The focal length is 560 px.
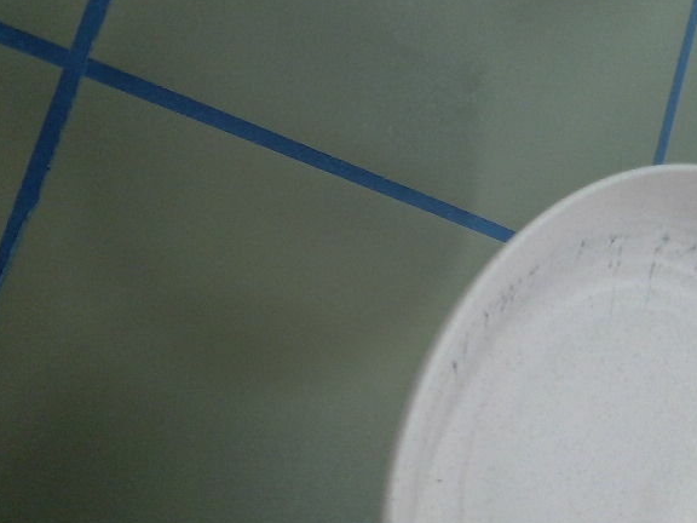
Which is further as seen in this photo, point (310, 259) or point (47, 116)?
point (310, 259)

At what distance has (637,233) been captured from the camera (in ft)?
0.655

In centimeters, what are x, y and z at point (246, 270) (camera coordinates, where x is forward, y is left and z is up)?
(32.7, 6.0, -0.5)

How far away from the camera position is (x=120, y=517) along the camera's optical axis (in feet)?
0.999

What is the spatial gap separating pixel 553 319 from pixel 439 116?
0.683 feet

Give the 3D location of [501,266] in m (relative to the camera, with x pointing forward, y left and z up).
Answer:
(0.175, -0.048, -0.002)

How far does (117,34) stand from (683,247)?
285 mm

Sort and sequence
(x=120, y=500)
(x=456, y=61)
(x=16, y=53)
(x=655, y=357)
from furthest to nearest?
1. (x=456, y=61)
2. (x=120, y=500)
3. (x=16, y=53)
4. (x=655, y=357)

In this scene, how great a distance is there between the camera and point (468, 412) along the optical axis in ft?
0.597

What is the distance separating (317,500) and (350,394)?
0.067 m

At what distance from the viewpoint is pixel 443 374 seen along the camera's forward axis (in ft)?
0.565

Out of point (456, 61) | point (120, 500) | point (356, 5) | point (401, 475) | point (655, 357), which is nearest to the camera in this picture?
point (401, 475)

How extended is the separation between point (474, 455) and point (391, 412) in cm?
18.4

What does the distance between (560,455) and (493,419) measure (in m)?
0.028

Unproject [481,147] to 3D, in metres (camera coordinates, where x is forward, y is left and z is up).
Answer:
(0.380, -0.089, 0.077)

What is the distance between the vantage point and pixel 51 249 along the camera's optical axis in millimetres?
289

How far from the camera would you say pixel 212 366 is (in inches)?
12.66

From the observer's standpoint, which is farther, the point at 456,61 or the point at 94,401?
the point at 456,61

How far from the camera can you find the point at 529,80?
0.392 meters

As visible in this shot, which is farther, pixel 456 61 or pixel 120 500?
pixel 456 61

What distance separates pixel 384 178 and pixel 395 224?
0.030 m

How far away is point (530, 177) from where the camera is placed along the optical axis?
0.394 metres

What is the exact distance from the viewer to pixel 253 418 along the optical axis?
330mm
